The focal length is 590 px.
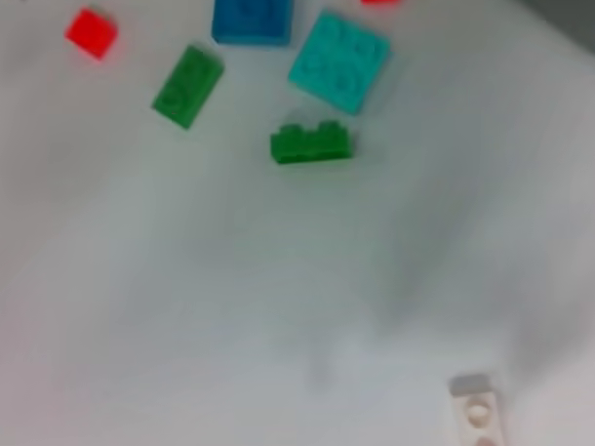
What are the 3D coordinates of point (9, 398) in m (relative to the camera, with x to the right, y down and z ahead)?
(-0.126, 0.077, 0.261)

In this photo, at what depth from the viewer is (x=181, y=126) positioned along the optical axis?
0.252 m

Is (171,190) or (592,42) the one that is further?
(171,190)

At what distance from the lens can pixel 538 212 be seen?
234mm

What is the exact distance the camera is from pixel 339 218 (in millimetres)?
246

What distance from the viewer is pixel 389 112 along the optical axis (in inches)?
9.69

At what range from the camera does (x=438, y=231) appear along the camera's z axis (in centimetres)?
23.9

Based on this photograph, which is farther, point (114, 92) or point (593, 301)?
point (114, 92)

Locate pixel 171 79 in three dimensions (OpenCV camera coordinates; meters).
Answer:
(-0.053, -0.061, 0.252)

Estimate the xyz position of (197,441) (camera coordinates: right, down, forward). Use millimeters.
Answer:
(-41, 91, 246)

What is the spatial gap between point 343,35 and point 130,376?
16.8 cm

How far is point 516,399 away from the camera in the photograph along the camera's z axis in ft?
0.752

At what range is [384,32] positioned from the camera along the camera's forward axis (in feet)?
0.818

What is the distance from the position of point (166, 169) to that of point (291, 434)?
4.87 inches

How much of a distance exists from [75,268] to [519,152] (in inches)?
7.61

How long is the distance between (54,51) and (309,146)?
0.129 meters

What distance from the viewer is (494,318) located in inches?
9.17

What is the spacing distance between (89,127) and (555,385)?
0.727ft

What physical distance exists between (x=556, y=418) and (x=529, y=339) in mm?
31

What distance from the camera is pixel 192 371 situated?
24.9 centimetres

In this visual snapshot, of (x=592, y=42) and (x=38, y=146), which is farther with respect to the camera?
(x=38, y=146)
